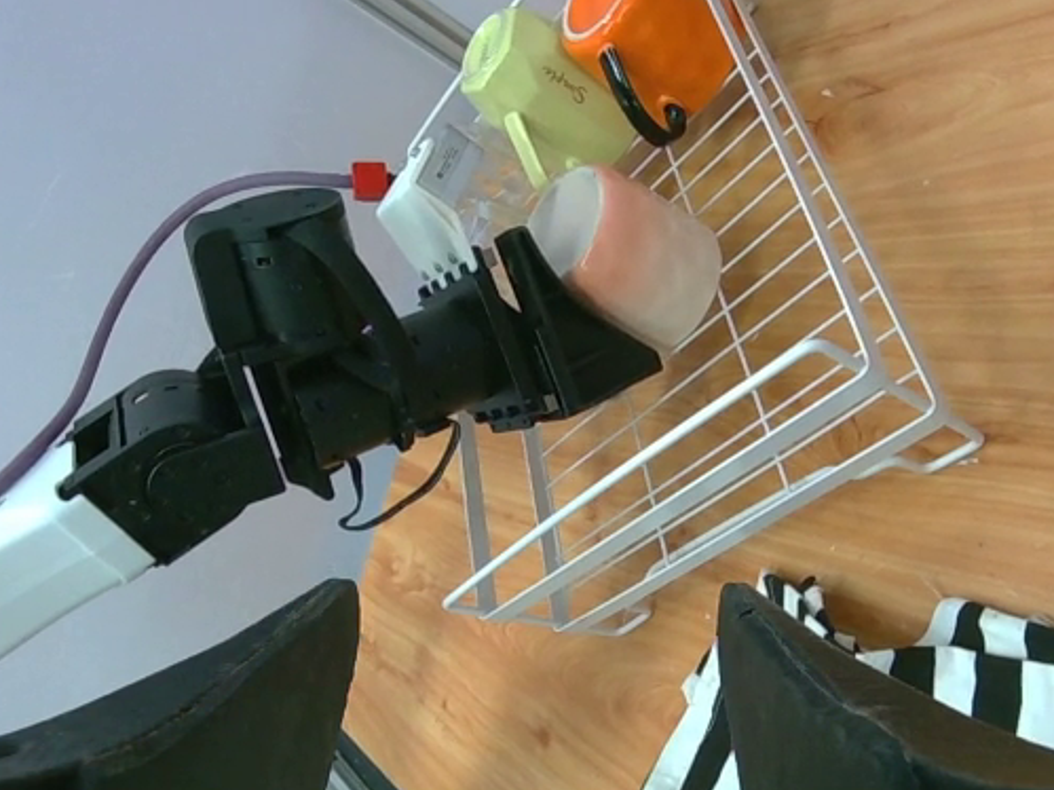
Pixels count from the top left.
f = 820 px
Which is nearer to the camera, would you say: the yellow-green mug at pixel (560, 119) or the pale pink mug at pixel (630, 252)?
The nearer one is the pale pink mug.
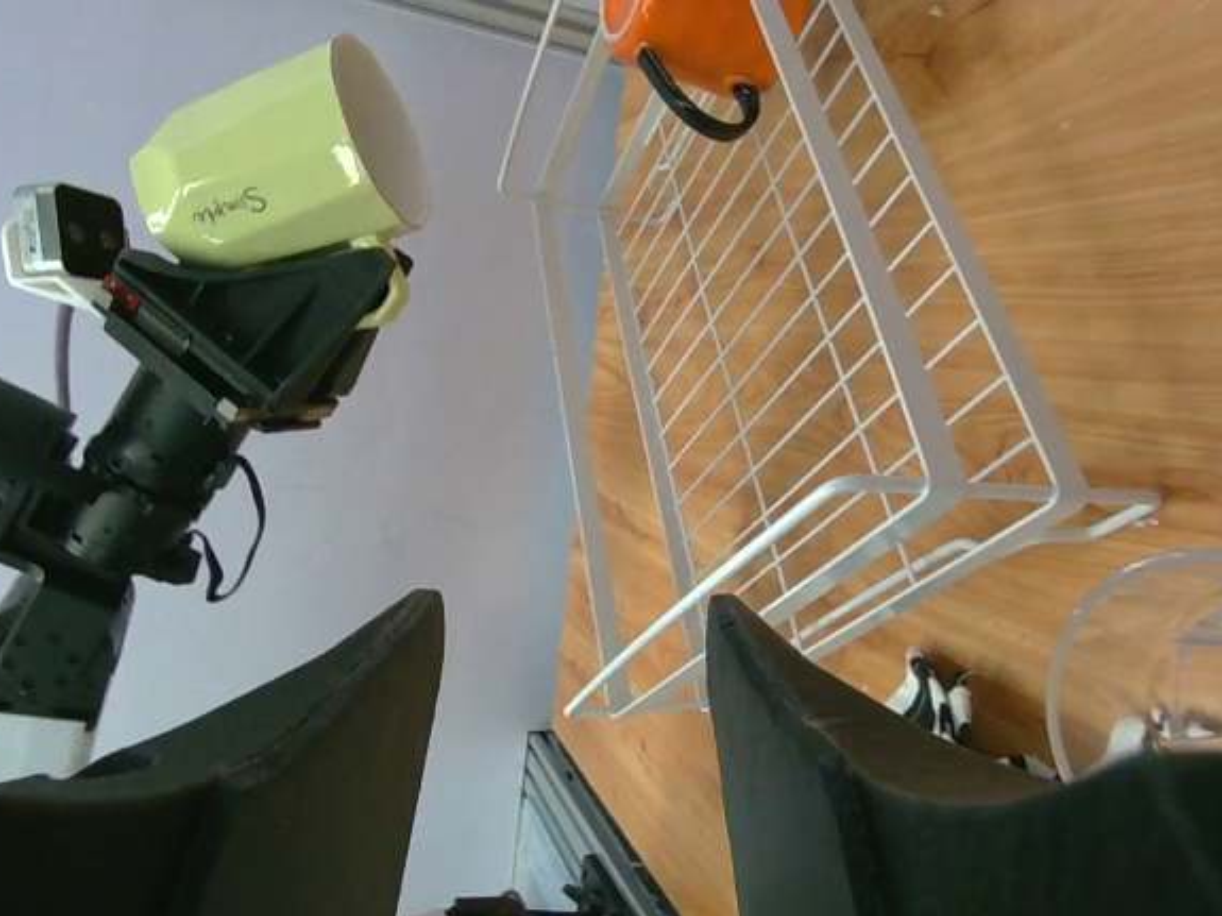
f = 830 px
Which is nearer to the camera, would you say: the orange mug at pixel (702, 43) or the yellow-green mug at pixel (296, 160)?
The nearer one is the yellow-green mug.
